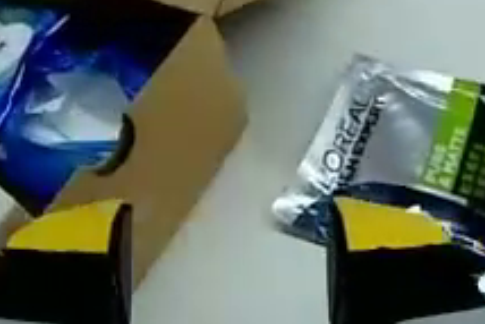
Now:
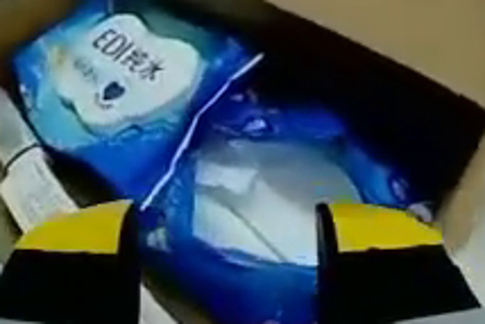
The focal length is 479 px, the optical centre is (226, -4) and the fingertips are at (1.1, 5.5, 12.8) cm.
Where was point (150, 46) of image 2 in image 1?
[0, 32]
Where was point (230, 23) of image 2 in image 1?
[51, 2]
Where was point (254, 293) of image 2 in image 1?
[52, 169]
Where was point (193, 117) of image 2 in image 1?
[21, 66]
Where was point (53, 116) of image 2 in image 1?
out of view
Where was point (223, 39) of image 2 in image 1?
[42, 11]
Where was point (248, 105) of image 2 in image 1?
[64, 55]
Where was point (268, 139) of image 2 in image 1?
[72, 71]
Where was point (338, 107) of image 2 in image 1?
[120, 40]
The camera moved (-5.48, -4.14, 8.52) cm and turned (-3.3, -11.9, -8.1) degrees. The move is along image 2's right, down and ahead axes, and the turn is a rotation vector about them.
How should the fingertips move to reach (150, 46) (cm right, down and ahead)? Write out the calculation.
Match in image 1: (0, 32)
Lens distortion: significant, but it mostly cancels in the depth
Without the rotation = (0, 32) rotated by (3.3, 11.9, 8.1) degrees = (111, -20)
Disparity in y = -20 - 46 = -66 px
Pixels from centre = -20 - (-4) = -16 px
Depth = (focal length × move down - pixels from centre × move ahead) / disparity = (479 × (-4.14) - (-16) × 8.52) / (-66) = (-1983.06 - (-136.32)) / (-66) = -1846.74 / (-66) = 28.0 cm
Right of the camera = (x - centre x) × depth / focal length = (150 - 226) × 28.0 / 479 = -4.4 cm
Down from the camera = (y - centre y) × depth / focal length = (46 - (-4)) × 28.0 / 479 = 2.9 cm
From the fingertips = (right, down, depth) - fingertips = (-4.4, 2.9, 28.0) - (1.1, 5.5, 12.8) = (-5.5, -2.6, 15.2) cm
Would the fingertips close on that exact spot? no
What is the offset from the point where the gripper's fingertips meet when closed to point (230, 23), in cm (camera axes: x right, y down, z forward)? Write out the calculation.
Match in image 1: (51, 2)
Lens distortion: too large to triangulate
Depth by eye ≈ 24.2 cm
Right of the camera = (x - centre x) × depth / focal length = (230 - 226) × 24.2 / 479 = 0.2 cm
Down from the camera = (y - centre y) × depth / focal length = (23 - (-4)) × 24.2 / 479 = 1.4 cm
From the fingertips = (right, down, depth) - fingertips = (0.2, 1.4, 24.2) - (1.1, 5.5, 12.8) = (-0.9, -4.1, 11.4) cm
Would the fingertips close on that exact spot? no
